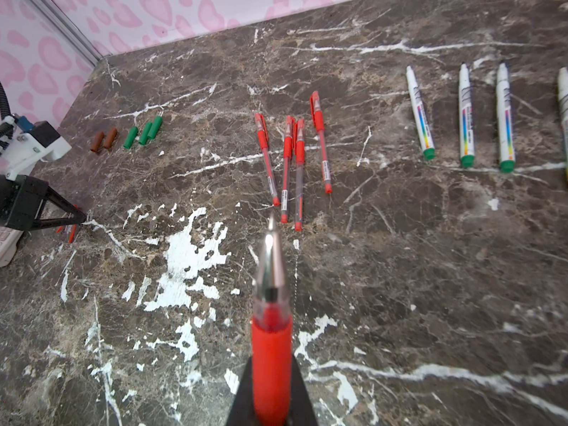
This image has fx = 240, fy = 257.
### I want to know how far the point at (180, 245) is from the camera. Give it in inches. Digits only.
12.3

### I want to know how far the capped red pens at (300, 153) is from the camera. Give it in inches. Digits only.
12.0

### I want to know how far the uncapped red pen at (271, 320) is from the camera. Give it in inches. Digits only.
2.1

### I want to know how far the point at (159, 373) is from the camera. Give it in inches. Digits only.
10.1

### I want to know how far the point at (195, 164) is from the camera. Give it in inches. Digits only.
14.3

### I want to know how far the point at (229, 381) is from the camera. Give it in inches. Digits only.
9.3

